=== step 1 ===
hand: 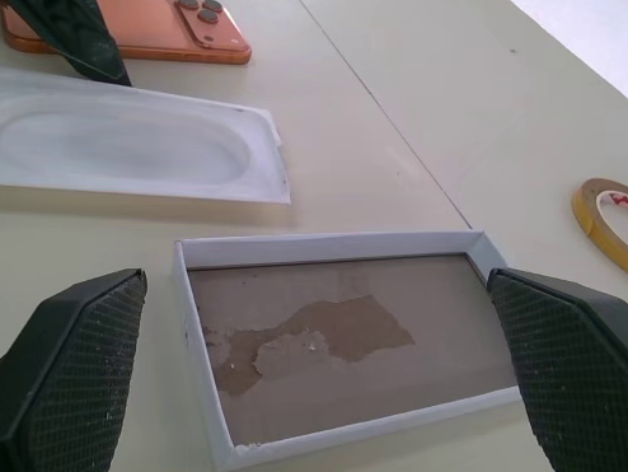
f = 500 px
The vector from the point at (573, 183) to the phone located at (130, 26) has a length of 36.3 centimetres.
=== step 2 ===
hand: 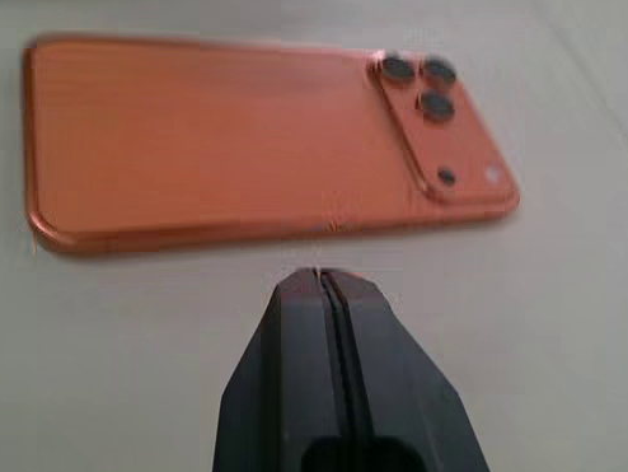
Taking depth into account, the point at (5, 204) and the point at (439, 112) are 16.2 centimetres apart.
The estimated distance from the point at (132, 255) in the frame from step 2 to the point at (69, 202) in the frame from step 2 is 2.4 centimetres.
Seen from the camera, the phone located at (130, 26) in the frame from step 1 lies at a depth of 34.0 centimetres.
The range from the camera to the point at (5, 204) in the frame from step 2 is 13.6 centimetres.
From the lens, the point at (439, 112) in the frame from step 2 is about 21.1 centimetres away.
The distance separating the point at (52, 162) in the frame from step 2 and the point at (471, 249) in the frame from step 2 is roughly 14.6 centimetres.
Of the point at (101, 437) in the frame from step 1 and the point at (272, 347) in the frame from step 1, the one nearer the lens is the point at (101, 437) in the frame from step 1.
